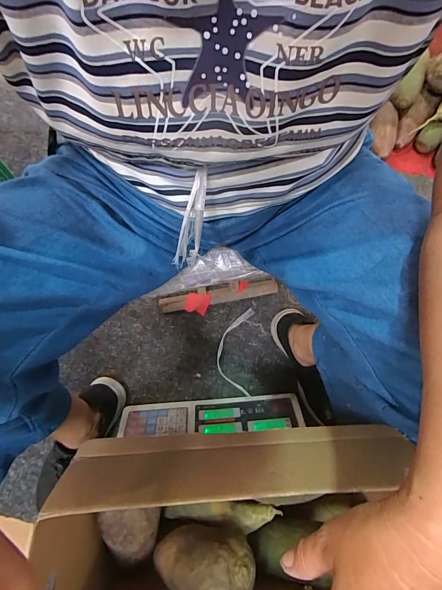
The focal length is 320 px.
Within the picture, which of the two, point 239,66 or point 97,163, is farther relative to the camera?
point 97,163

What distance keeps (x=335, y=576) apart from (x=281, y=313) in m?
0.49

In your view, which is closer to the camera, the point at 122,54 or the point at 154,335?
the point at 122,54

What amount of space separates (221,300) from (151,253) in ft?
1.07

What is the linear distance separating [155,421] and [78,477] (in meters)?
0.28

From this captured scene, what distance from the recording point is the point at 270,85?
196 mm

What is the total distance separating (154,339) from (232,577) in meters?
0.41

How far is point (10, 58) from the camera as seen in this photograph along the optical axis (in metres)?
0.20

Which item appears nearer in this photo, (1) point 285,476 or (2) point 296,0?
(2) point 296,0

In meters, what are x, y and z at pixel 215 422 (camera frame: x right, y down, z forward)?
(-0.010, 0.229, 0.575)

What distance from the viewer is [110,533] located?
35.9 cm

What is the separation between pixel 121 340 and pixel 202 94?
0.54 meters

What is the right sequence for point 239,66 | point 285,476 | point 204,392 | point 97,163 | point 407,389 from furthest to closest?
point 204,392 → point 97,163 → point 285,476 → point 407,389 → point 239,66

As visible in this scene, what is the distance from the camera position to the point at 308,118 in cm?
22.6

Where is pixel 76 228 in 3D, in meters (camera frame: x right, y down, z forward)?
(-0.143, -0.066, 0.316)

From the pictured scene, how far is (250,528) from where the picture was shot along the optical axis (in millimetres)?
389

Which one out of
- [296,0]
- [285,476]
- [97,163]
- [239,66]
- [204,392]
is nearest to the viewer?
[296,0]

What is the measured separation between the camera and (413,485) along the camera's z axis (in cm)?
15.6

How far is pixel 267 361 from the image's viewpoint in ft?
2.11

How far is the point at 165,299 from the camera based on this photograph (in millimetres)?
657

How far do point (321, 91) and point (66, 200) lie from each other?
0.25m

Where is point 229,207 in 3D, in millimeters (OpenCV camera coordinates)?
(9, -90, 330)

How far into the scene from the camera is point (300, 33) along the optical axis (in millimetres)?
170
